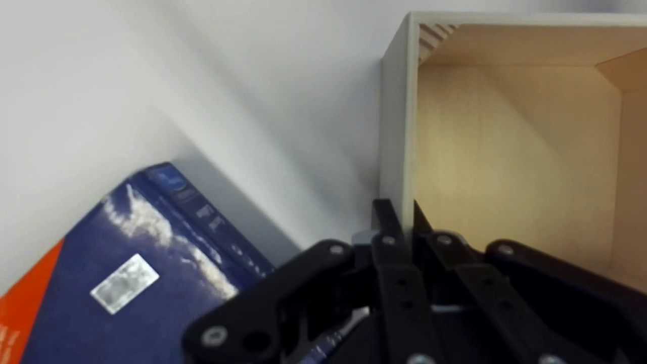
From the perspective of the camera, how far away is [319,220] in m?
0.21

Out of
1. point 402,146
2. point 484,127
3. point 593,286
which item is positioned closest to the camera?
point 593,286

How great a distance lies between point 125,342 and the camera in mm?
156

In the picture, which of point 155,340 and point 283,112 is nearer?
point 155,340

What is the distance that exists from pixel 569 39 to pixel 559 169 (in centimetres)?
7.9

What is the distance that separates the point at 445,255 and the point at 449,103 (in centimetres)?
10.6

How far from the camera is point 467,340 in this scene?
86mm

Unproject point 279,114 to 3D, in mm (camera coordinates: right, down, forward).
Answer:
(-26, -38, 203)

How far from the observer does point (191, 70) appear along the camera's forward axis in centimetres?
19.6

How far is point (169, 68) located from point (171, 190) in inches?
2.85

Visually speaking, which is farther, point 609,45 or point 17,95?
point 17,95

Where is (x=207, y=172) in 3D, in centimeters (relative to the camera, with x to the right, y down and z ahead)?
(-6.5, -0.6, 20.3)

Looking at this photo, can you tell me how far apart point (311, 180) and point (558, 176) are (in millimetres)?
136

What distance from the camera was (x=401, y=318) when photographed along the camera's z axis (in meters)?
0.08

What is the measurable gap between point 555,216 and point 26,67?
0.955 ft

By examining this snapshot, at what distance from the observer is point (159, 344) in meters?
0.16

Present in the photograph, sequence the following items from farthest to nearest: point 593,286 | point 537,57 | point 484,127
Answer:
point 484,127 → point 537,57 → point 593,286

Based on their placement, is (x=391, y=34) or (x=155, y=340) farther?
(x=391, y=34)

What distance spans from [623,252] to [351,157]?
155 millimetres

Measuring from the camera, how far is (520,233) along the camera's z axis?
206mm

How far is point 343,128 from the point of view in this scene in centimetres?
20.7

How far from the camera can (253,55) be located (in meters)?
0.20

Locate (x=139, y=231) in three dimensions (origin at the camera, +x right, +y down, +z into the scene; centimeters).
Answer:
(-7.7, 2.0, 15.3)
